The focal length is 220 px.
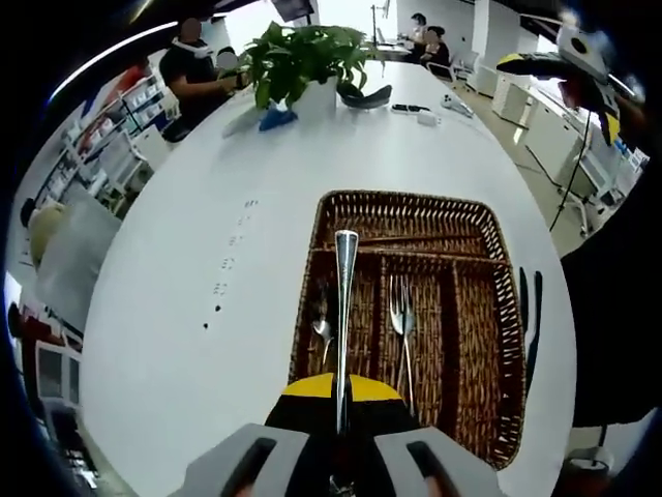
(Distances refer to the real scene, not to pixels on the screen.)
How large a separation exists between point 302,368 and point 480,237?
0.309 meters

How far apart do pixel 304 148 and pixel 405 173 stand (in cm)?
23.5

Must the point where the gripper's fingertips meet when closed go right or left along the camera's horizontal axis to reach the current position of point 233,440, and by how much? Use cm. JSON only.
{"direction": "left", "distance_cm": 3.2}

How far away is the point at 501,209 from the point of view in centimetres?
32.1

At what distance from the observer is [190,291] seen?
29.6 centimetres

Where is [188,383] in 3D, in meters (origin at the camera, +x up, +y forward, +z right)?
(-0.169, 0.228, -0.228)

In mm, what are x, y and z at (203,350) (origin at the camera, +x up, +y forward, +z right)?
(-118, 251, -202)

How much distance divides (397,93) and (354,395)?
2.910 feet

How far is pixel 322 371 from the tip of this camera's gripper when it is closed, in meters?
0.125

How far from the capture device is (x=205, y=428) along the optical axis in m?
0.198

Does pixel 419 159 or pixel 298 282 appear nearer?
pixel 298 282

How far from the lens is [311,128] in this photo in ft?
1.579

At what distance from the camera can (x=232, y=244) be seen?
1.078 feet

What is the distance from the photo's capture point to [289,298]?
0.278m

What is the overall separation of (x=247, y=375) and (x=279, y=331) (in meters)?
0.074

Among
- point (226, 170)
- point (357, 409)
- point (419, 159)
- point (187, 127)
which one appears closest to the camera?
point (357, 409)

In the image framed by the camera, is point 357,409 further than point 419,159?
No

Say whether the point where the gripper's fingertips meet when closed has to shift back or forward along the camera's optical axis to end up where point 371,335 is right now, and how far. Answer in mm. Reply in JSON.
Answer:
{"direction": "forward", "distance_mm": 115}

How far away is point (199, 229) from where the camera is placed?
0.356 metres

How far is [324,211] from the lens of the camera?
286mm

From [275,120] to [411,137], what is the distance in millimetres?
379

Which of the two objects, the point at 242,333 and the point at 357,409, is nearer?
the point at 357,409

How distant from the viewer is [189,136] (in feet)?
2.101

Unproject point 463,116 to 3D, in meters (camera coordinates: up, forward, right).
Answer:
(0.499, 0.507, 0.394)

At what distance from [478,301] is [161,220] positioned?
0.668 m

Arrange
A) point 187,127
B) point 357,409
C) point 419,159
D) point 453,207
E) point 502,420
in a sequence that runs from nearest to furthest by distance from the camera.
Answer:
point 357,409 → point 502,420 → point 453,207 → point 419,159 → point 187,127

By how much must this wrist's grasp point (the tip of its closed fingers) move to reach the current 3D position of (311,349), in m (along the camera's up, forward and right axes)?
(-0.043, 0.115, -0.035)
